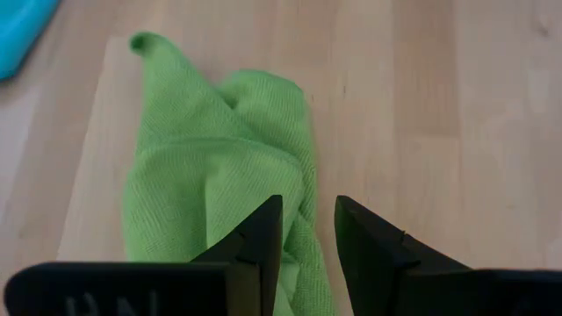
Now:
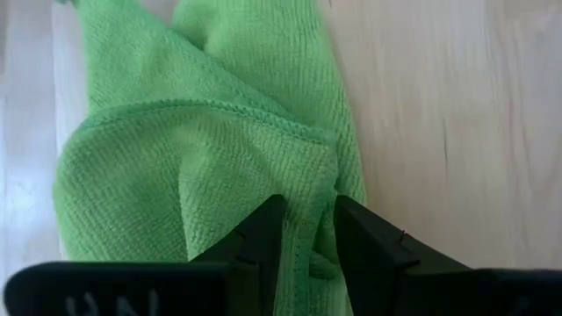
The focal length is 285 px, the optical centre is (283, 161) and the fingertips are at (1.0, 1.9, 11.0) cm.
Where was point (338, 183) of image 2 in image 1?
[300, 206]
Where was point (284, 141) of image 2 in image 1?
[280, 167]
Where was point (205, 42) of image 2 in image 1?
[236, 105]
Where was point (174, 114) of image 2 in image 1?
[210, 145]
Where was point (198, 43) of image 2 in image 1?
[230, 105]
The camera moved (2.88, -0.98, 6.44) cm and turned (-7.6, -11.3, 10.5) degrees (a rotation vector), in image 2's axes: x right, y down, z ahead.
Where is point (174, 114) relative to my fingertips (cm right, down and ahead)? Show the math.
In image 1: (210, 145)
Lens distortion: small
With the camera's turn undone = (210, 145) rotated by (7.6, 11.3, -10.5) degrees = (262, 116)
Shift in x = 262 − 174 = 88 px
Pixels from centre = 262 − 283 = -21 px
Depth = (focal length × move right − pixels from centre × move ahead) / shift = (285 × 2.88 − (-21) × 6.44) / 88 = (820.8 − (-135.24)) / 88 = 956.04 / 88 = 10.9 cm
Right of the camera = (x − centre x) × depth / focal length = (174 − 283) × 10.9 / 285 = -4.2 cm
Down from the camera = (y − centre y) × depth / focal length = (114 − 161) × 10.9 / 285 = -1.8 cm
From the fingertips = (right, down, depth) − fingertips = (-4.2, -1.8, 10.9) − (1.0, 1.9, 11.0) = (-5.2, -3.7, -0.1) cm
Between the fingers? no
